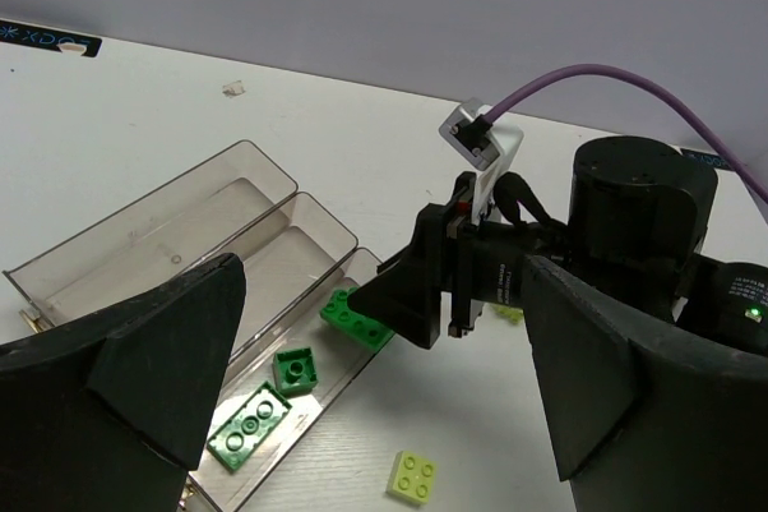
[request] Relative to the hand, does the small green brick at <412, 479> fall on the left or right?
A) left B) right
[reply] B
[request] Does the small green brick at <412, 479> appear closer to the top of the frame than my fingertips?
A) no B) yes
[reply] A
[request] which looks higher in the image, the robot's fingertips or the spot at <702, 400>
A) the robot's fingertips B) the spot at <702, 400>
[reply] A
